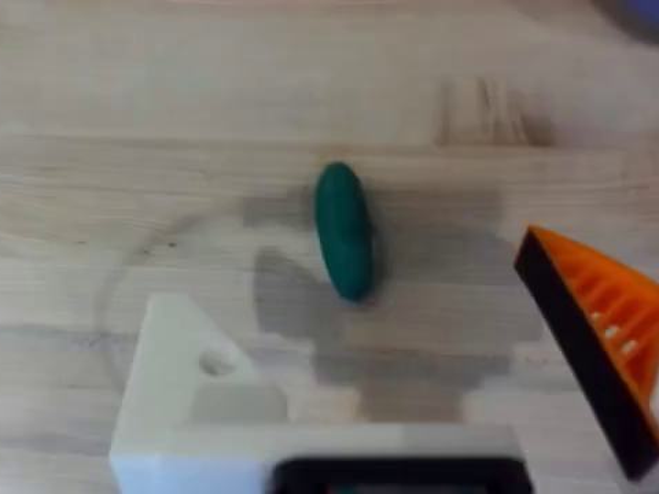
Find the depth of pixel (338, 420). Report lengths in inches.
13.4 inches

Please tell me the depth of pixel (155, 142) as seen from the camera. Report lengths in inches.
14.7 inches

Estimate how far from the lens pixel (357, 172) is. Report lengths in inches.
14.3 inches

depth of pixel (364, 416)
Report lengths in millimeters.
340 millimeters

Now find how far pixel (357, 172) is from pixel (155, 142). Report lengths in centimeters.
15.6 centimeters

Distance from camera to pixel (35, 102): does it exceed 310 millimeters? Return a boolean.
true

